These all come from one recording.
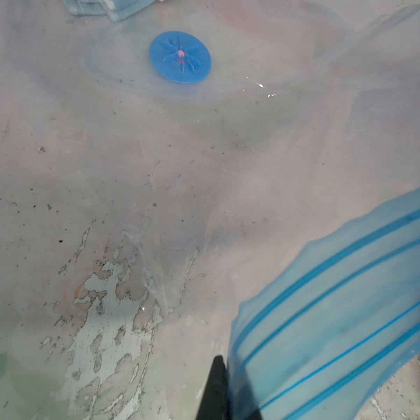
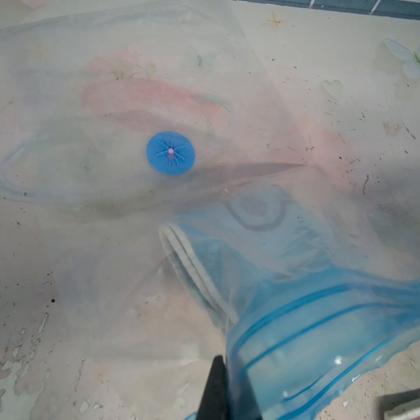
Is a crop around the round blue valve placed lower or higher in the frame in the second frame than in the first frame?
Lower.
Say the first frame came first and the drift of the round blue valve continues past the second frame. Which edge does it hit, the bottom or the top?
The bottom.
